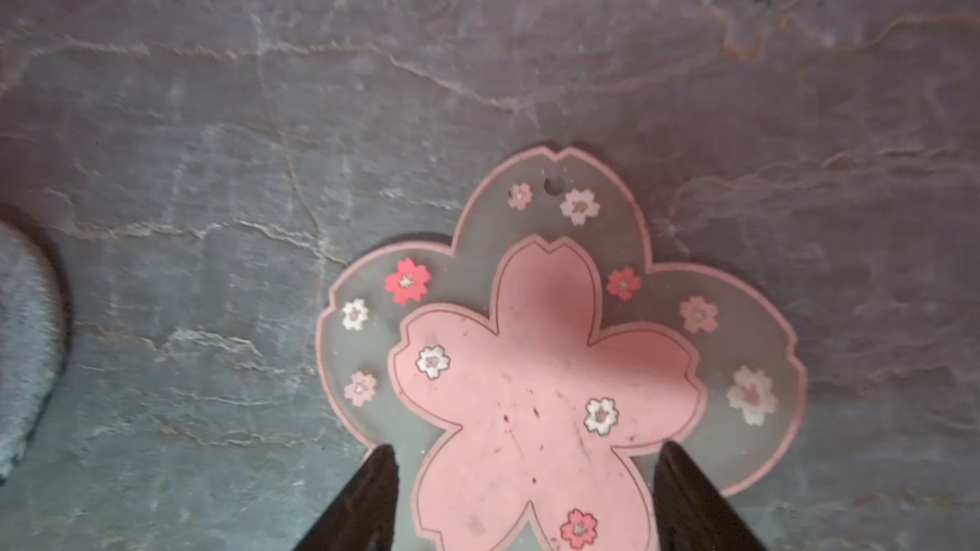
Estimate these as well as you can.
- How far across, left or right, is the pink flower coaster at (544, 398) from the jaws (cm)?
- 0.7 centimeters to the right
- How far must the jaws travel forward to reach the level of the pink flower coaster at (544, 398) (cm)?
- 4.0 centimeters
